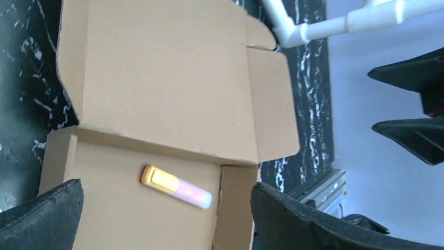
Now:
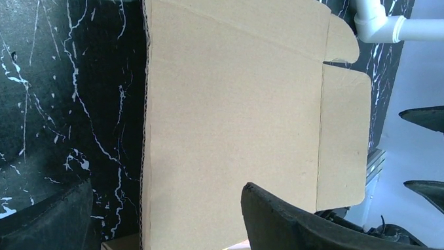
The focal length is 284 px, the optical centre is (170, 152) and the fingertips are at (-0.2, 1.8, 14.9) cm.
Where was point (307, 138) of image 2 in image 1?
[239, 95]
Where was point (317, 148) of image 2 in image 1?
[251, 106]
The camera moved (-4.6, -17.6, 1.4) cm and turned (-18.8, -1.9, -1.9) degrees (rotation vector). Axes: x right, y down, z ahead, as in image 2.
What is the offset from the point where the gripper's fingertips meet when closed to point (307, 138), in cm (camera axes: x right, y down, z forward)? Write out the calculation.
In image 1: (239, 95)
Lens distortion: small
Corrected for the turn = (239, 95) rotated by (18.8, 1.9, 1.9) degrees = (263, -11)
Disparity in y = -11 - 138 = -149 px
Pixels from centre = -11 - 152 = -163 px
Depth = (focal length × move down - pixels from centre × move ahead) / disparity = (284 × (-17.6) - (-163) × 1.4) / (-149) = (-4998.4 - (-228.2)) / (-149) = -4770.2 / (-149) = 32.0 cm
Right of the camera ≈ 15.6 cm
Down from the camera ≈ -1.5 cm
Offset = (right, down, depth) - fingertips = (15.6, -1.5, 32.0) - (-0.2, 1.8, 14.9) = (15.8, -3.3, 17.1) cm
If I closed now, would that point be between the fingertips? no
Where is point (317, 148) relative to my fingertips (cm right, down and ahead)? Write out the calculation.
In image 1: (251, 106)
Lens distortion: small
Corrected for the turn = (251, 106) rotated by (18.8, 1.9, 1.9) degrees = (275, 3)
Disparity in y = 3 - 148 = -145 px
Pixels from centre = 3 - 152 = -149 px
Depth = (focal length × move down - pixels from centre × move ahead) / disparity = (284 × (-17.6) - (-149) × 1.4) / (-145) = (-4998.4 - (-208.6)) / (-145) = -4789.8 / (-145) = 33.0 cm
Right of the camera ≈ 17.3 cm
Down from the camera ≈ -0.4 cm
Offset = (right, down, depth) - fingertips = (17.3, -0.4, 33.0) - (-0.2, 1.8, 14.9) = (17.5, -2.2, 18.1) cm
If I closed now, would that point be between the fingertips? no
